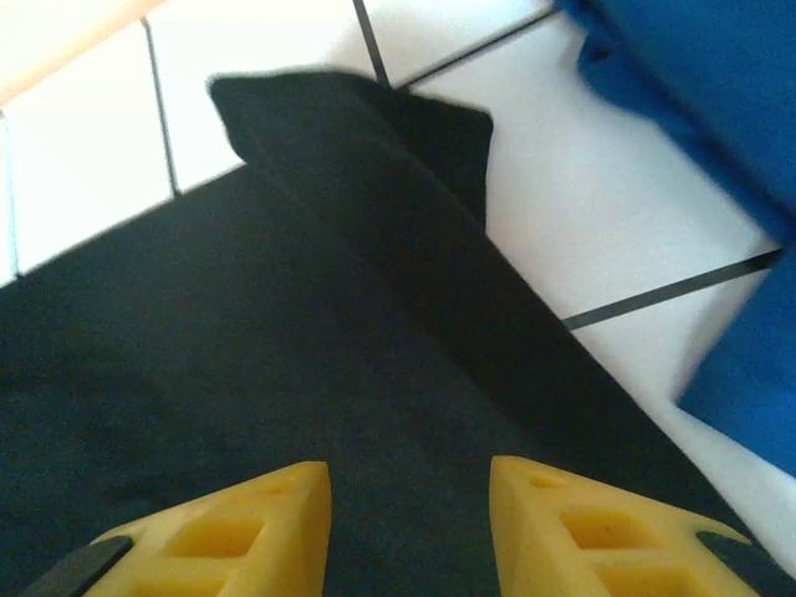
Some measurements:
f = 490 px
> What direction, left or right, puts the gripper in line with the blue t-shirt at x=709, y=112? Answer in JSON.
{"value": "right"}
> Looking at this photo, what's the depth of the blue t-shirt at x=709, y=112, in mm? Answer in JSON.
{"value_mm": 122}
